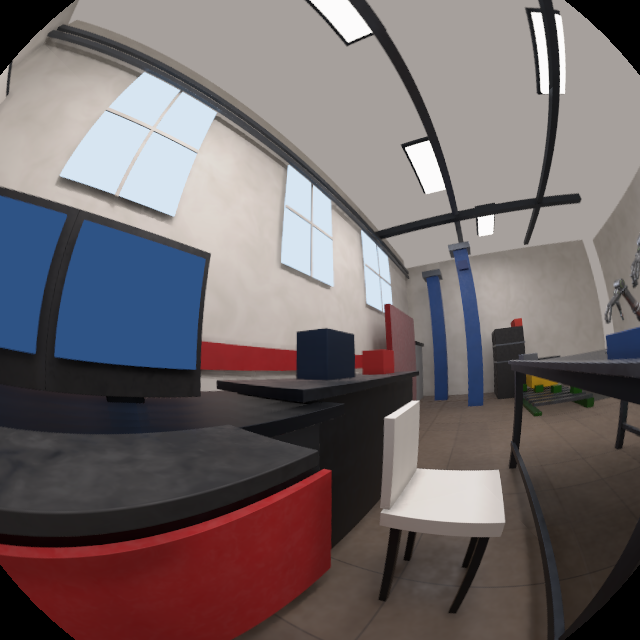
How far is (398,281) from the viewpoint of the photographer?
5.95m

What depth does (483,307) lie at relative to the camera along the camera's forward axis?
5214 millimetres

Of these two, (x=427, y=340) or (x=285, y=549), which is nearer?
(x=285, y=549)

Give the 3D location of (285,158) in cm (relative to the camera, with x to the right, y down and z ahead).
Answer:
(-41.4, -193.6, 244.6)

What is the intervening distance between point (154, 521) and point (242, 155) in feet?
9.10

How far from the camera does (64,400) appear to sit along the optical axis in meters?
0.34

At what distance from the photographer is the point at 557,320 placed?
3937 mm

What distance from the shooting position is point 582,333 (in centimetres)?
343.5

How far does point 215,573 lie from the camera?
27.5cm

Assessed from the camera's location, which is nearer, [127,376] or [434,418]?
[127,376]

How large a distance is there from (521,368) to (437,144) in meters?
2.86

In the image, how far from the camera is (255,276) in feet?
6.87

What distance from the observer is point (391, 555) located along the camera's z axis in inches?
18.09

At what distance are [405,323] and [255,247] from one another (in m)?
3.26

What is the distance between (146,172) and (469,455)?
11.340ft

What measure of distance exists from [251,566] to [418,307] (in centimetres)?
665.0

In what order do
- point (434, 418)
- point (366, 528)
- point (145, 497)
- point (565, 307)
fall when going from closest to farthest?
point (145, 497)
point (366, 528)
point (434, 418)
point (565, 307)

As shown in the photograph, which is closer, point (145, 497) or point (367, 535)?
point (145, 497)

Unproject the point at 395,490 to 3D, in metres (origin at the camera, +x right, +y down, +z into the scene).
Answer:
(0.213, 0.480, 0.543)

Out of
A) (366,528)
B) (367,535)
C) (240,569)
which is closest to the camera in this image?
(240,569)

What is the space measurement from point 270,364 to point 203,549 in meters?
1.80

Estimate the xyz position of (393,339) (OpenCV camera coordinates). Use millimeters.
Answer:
(1153, 306, 3683)

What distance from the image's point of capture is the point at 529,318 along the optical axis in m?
4.43
